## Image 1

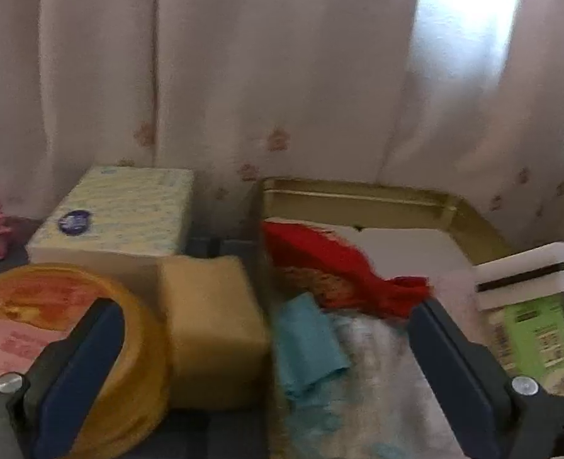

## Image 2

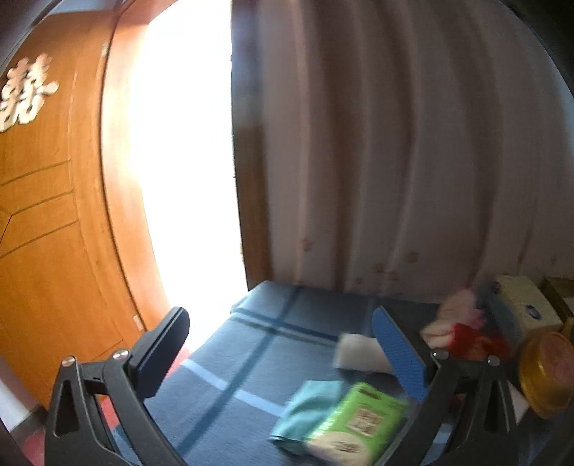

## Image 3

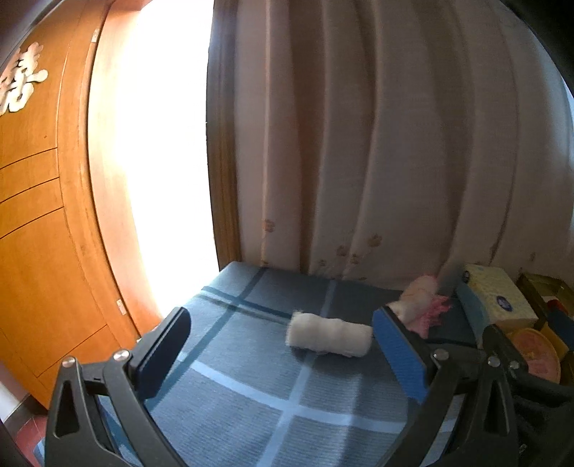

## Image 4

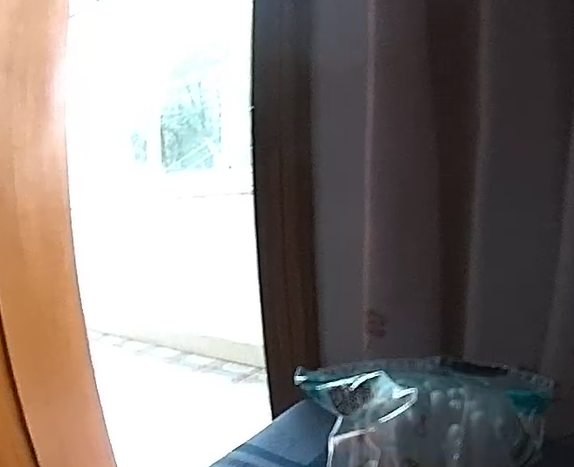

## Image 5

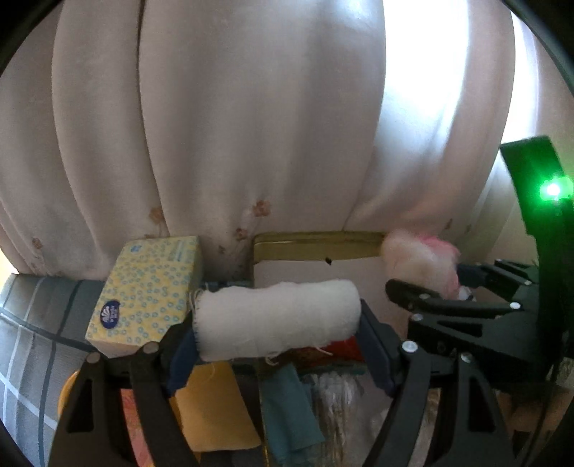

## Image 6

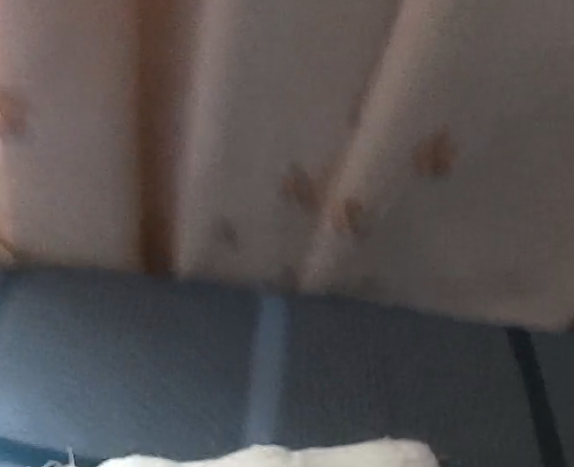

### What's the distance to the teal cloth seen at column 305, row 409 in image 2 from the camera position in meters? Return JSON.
{"value_m": 0.134}

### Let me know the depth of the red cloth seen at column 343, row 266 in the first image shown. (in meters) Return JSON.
{"value_m": 0.224}

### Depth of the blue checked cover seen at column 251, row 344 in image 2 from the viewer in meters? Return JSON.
{"value_m": 0.219}

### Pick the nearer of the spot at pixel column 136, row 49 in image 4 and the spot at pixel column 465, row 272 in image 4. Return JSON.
{"value": "spot at pixel column 465, row 272 in image 4"}

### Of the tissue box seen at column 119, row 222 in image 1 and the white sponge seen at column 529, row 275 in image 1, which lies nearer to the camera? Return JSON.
{"value": "white sponge"}

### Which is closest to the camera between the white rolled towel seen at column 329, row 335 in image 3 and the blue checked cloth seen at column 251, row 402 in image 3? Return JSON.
{"value": "blue checked cloth"}

